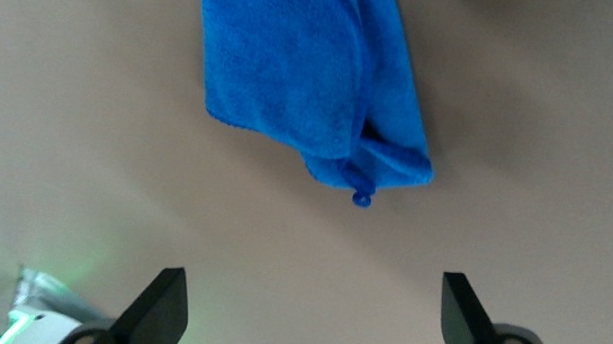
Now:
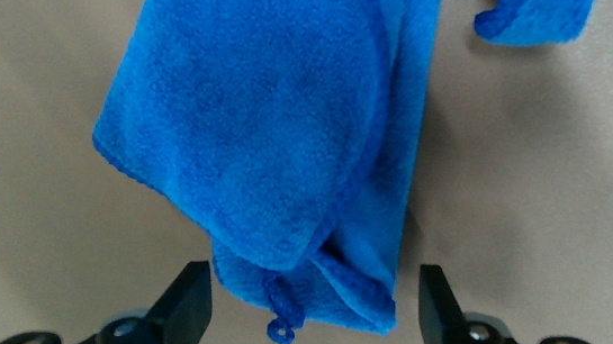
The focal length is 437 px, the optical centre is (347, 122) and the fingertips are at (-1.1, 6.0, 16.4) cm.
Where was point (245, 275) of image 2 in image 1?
[328, 169]
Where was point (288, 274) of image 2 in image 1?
[354, 161]
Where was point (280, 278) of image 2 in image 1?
[350, 164]
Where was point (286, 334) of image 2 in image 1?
[366, 200]
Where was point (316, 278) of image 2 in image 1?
[373, 159]
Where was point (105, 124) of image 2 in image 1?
[209, 98]
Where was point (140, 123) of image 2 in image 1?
[227, 91]
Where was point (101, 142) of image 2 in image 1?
[212, 110]
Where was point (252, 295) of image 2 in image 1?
[337, 181]
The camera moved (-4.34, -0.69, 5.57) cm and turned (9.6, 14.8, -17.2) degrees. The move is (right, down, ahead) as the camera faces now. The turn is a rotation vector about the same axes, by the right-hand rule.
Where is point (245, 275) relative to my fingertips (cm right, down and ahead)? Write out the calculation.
In image 1: (328, 169)
Lens distortion: small
Without the rotation = (328, 169) rotated by (-9.6, -14.8, 17.2) degrees = (184, 222)
Parallax in x = 184 − 245 = -61 px
Pixels from centre = 184 − 347 = -163 px
Depth = (focal length × move right − pixels from centre × move ahead) ÷ parallax = (437 × (-4.34) − (-163) × 5.57) ÷ (-61) = (-1896.58 − (-907.91)) ÷ (-61) = -988.67 ÷ (-61) = 16.2 cm
Right of the camera = (x − centre x) × depth ÷ focal length = (245 − 347) × 16.2 ÷ 437 = -3.8 cm
Down from the camera = (y − centre y) × depth ÷ focal length = (275 − 122) × 16.2 ÷ 437 = 5.7 cm
From the fingertips = (right, down, depth) − fingertips = (-3.8, 5.7, 16.2) − (-1.1, 6.0, 16.4) = (-2.7, -0.3, -0.2) cm
Is that point where the fingertips would close? maybe
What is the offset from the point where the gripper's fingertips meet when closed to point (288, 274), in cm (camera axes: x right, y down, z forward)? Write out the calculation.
In image 1: (354, 161)
Lens distortion: small
Without the rotation = (354, 161) rotated by (-9.6, -14.8, 17.2) degrees = (215, 221)
Parallax in x = 215 − 288 = -73 px
Pixels from centre = 215 − 347 = -132 px
Depth = (focal length × move right − pixels from centre × move ahead) ÷ parallax = (437 × (-4.34) − (-132) × 5.57) ÷ (-73) = (-1896.58 − (-735.24)) ÷ (-73) = -1161.34 ÷ (-73) = 15.9 cm
Right of the camera = (x − centre x) × depth ÷ focal length = (288 − 347) × 15.9 ÷ 437 = -2.1 cm
Down from the camera = (y − centre y) × depth ÷ focal length = (274 − 122) × 15.9 ÷ 437 = 5.5 cm
From the fingertips = (right, down, depth) − fingertips = (-2.1, 5.5, 15.9) − (-1.1, 6.0, 16.4) = (-1.0, -0.5, -0.5) cm
Is that point where the fingertips would close? yes
